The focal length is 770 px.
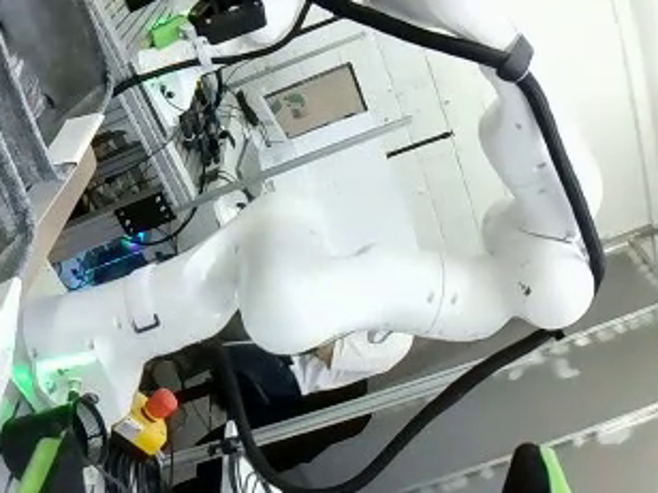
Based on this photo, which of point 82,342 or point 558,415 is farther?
point 558,415

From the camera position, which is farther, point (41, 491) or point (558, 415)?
point (558, 415)

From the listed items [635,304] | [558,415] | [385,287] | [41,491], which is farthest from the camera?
[635,304]

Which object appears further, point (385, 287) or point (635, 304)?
point (635, 304)

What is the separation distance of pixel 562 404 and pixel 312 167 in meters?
2.186

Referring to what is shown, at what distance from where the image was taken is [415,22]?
0.738 m

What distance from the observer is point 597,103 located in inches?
153.10

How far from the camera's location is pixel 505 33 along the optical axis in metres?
0.709

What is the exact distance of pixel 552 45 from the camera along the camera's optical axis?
3.732 meters

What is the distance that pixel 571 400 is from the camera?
150.15 inches

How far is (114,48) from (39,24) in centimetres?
106.3

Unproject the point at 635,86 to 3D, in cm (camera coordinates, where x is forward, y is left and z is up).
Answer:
(380.7, -161.9, 83.8)

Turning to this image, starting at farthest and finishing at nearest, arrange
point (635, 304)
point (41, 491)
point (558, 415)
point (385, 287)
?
point (635, 304), point (558, 415), point (385, 287), point (41, 491)

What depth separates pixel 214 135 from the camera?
2.490 m

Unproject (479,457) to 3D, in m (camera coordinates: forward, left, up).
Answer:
(3.674, -0.755, -1.029)

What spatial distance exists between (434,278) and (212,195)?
152.0 centimetres

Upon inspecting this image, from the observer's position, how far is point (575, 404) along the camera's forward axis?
3791 millimetres

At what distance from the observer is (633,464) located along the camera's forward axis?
345.2cm

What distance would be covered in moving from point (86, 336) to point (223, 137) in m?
1.772

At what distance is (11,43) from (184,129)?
1454mm

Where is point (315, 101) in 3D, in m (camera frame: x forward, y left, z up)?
(3.047, 0.049, 0.577)

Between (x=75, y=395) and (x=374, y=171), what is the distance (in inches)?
62.01

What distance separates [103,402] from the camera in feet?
3.139
